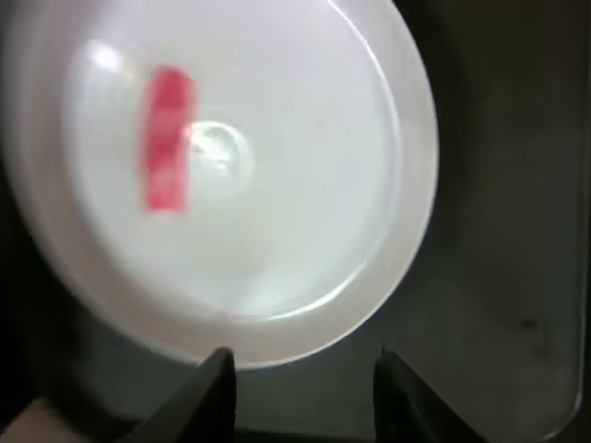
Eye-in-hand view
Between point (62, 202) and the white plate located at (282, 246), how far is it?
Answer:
Around 123 mm
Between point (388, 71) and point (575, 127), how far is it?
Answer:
Around 70 mm
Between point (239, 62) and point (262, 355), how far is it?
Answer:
Around 139 mm
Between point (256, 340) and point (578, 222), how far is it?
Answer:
Around 150 mm
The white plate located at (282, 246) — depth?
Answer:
Around 183 mm
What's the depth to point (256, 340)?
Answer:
Around 201 mm
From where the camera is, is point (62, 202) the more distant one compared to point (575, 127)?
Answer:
Yep
